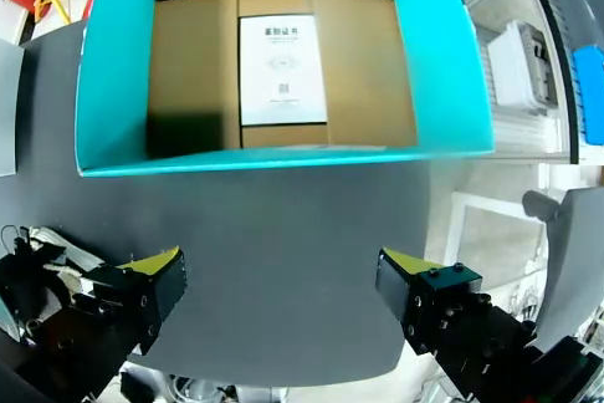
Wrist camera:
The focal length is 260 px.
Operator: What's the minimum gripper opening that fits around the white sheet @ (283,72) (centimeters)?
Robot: Approximately 11.3 centimeters.
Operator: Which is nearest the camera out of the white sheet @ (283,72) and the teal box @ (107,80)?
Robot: The teal box.
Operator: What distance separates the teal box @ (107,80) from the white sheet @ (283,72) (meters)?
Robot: Approximately 0.229 meters.
